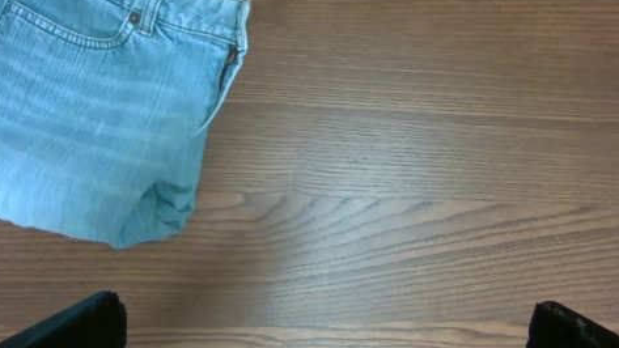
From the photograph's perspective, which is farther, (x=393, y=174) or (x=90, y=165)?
(x=393, y=174)

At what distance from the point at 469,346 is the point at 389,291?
0.099m

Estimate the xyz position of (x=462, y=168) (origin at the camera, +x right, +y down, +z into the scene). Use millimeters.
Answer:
(160, -6, 436)

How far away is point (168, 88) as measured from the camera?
0.366 metres

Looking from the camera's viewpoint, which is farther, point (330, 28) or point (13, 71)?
point (330, 28)

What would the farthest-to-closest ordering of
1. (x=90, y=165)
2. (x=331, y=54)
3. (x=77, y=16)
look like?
(x=331, y=54) > (x=77, y=16) > (x=90, y=165)

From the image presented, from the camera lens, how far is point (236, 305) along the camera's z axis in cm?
39.9

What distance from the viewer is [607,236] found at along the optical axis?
17.55 inches

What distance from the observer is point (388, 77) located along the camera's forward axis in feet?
1.437

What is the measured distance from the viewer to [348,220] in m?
0.418

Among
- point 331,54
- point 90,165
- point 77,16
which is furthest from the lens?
point 331,54

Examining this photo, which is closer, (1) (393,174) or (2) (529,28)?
(1) (393,174)

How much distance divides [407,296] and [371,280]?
0.132 feet

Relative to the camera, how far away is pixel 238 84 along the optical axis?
0.421 meters

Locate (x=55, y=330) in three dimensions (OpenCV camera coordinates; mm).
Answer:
(-44, 27, 76)

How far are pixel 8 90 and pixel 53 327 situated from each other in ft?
1.205

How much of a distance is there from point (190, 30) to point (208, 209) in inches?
6.37

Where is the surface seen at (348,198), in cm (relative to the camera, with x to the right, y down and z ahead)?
(3.9, 2.4, 42.0)

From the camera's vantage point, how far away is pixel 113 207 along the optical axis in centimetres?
34.4

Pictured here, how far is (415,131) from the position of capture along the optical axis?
17.13 inches

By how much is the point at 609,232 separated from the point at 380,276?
26.3 cm

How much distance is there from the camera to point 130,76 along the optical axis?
0.371 m

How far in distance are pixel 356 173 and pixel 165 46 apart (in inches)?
8.30
